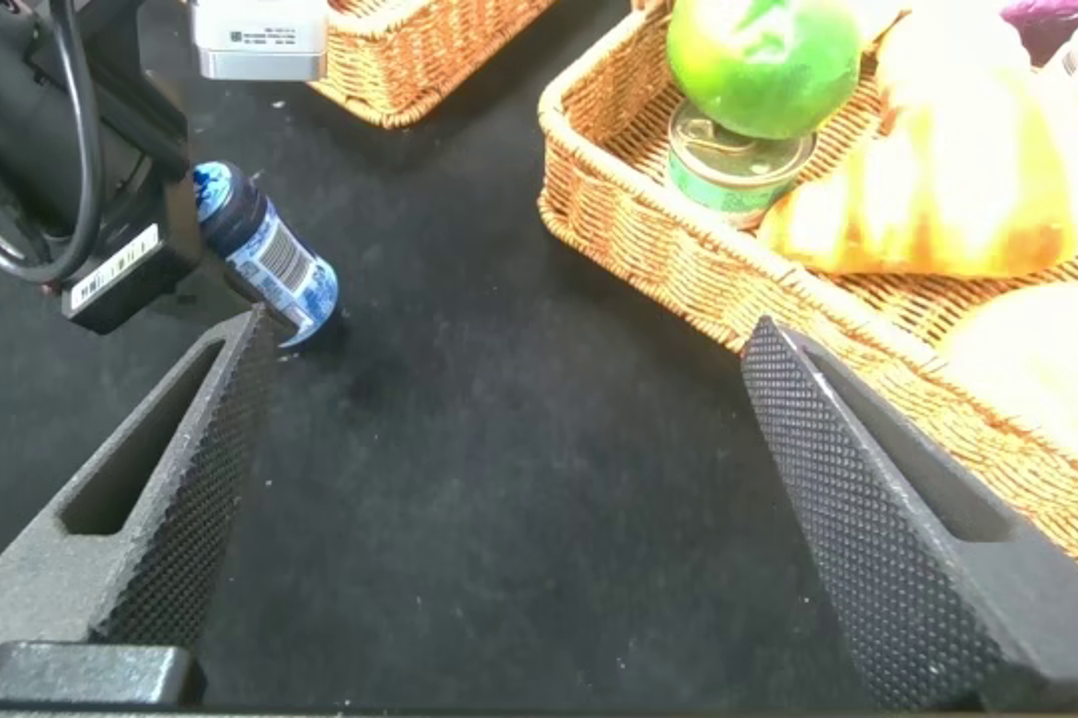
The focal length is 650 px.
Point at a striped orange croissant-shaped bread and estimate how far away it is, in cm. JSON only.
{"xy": [965, 198], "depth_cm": 24.5}
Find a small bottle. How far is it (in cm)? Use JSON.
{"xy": [250, 238], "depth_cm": 25.8}
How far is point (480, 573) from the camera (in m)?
0.267
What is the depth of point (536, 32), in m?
0.406
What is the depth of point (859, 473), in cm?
9.0
